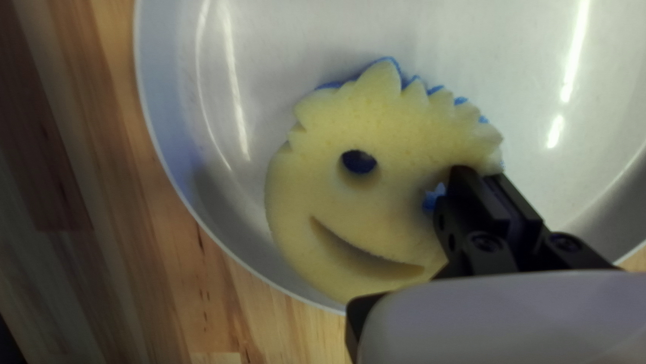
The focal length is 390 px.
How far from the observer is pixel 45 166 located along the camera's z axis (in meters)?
0.206

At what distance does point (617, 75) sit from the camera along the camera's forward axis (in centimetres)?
17.8

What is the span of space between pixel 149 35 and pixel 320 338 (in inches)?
7.78

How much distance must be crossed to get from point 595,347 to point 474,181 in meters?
0.078

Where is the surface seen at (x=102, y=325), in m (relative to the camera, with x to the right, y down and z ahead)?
(-0.144, 0.094, 0.253)

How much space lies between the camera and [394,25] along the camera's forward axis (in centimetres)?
17.2

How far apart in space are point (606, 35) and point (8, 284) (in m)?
0.347

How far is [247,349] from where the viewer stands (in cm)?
25.9

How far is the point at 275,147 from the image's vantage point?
7.67 inches

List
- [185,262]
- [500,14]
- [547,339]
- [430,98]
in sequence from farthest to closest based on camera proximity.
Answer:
[185,262], [500,14], [430,98], [547,339]

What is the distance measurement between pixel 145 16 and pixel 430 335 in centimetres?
15.1

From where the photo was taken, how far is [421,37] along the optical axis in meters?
0.173

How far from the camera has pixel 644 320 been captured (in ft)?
0.229

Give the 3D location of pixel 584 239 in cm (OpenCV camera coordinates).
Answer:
(13.4, 3.0, 20.4)

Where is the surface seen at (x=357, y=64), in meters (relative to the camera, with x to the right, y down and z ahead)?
(0.015, -0.052, 0.178)

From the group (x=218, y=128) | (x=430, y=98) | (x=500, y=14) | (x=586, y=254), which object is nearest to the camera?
(x=586, y=254)

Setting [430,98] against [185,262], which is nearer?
[430,98]

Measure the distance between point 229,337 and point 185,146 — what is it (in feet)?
0.451

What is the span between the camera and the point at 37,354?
10.49 inches

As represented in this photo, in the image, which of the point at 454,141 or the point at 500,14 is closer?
the point at 454,141

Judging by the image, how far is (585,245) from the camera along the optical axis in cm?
11.3

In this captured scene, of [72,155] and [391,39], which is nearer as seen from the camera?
[391,39]

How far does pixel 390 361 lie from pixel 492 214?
0.230 ft
